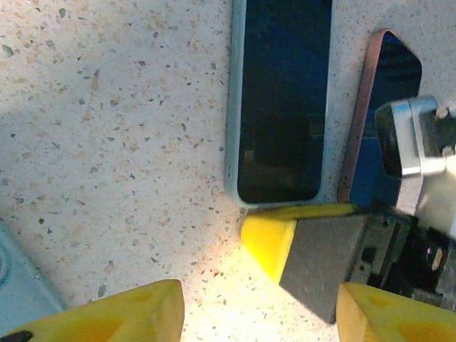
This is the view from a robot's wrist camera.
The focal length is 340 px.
**Question:** alignment move for the phone at pixel (283, 3) (metres)? Format: JSON Positive means left and down.
**Answer:** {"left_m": -0.013, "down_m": -0.073}

**Question:** Tell me the distance between the camera and the phone at pixel (283, 3). I need it in metres. Format: JSON
**Answer:** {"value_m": 0.199}

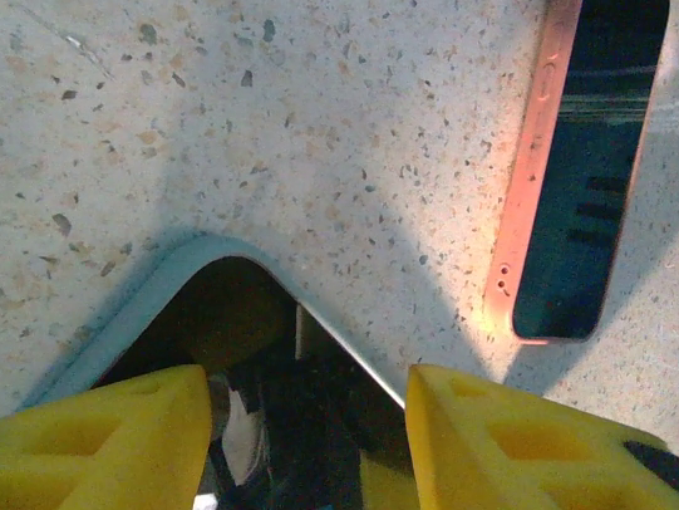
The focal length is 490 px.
**Question:** alignment move for the phone (metres)? Format: JSON Positive means left and down.
**Answer:** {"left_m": -0.094, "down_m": -0.002}

**Question:** Tell me the distance between the camera and the phone. I need it in metres. Format: JSON
**Answer:** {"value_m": 0.171}

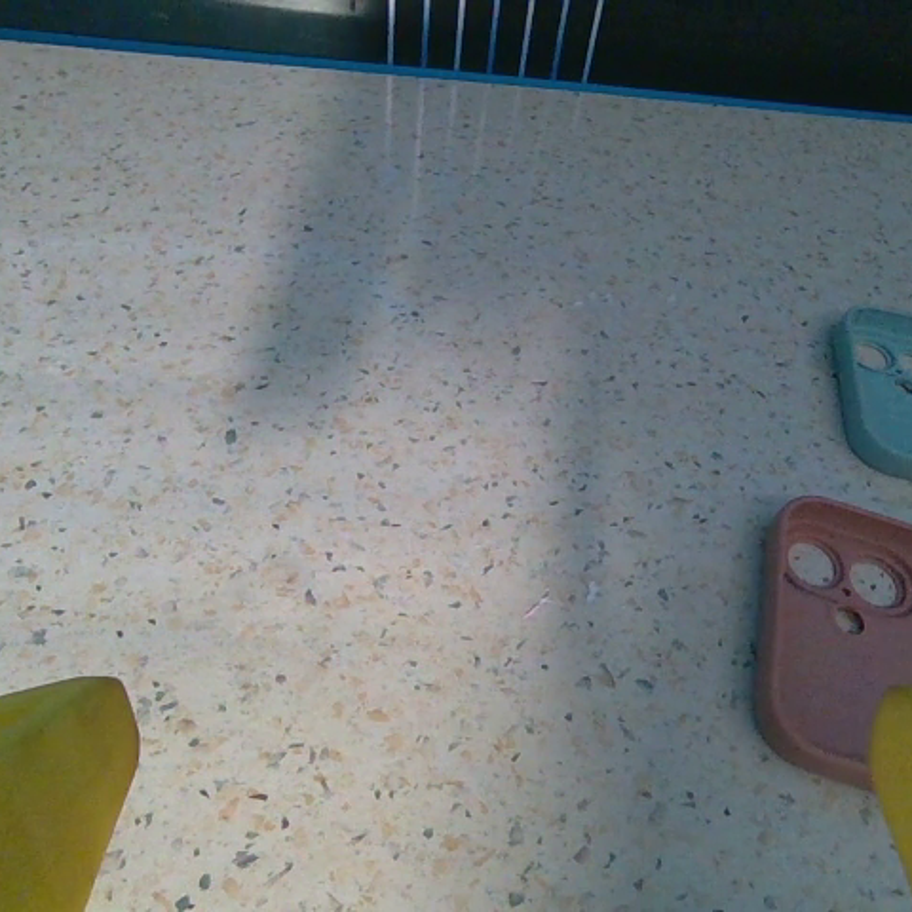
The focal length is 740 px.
**Question:** Tell me the distance between the camera and the pink phone case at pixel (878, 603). I need it in metres. Format: JSON
**Answer:** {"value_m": 0.201}

